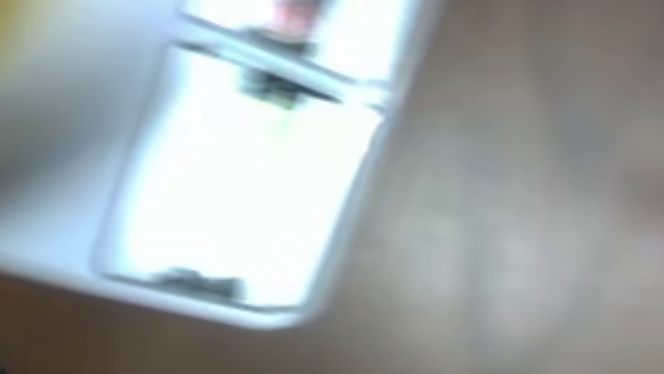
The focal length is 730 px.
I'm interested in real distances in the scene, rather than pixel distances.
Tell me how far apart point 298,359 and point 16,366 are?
0.086 m

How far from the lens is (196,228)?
21.1cm

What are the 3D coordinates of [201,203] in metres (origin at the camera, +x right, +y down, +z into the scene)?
(-0.037, 0.005, 0.210)

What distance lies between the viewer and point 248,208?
0.216 m

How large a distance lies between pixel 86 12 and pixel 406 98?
0.106 m

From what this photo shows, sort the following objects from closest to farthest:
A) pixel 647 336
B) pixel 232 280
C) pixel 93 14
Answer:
pixel 93 14 < pixel 232 280 < pixel 647 336

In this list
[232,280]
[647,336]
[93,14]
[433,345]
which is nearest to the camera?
[93,14]

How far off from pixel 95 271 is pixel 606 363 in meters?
0.192

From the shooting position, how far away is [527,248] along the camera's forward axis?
0.869 feet

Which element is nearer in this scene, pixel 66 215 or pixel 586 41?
pixel 66 215

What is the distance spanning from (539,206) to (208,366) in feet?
0.418

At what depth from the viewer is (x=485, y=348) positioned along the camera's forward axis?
0.872 ft

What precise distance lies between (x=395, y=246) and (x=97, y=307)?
97mm

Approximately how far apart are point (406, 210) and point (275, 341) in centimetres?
6.1

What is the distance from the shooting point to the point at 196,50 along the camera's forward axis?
20.3 centimetres

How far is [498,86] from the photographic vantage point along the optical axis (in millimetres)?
253

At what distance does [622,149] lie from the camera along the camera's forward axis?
271mm

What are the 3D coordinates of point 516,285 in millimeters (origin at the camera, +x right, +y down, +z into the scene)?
(67, 35, 266)

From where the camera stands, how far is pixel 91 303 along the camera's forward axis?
0.742 feet

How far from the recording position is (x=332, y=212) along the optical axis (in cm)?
22.6

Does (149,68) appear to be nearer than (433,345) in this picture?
Yes

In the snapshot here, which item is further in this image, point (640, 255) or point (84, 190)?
point (640, 255)

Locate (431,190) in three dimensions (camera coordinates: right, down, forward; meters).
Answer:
(0.034, 0.001, 0.251)
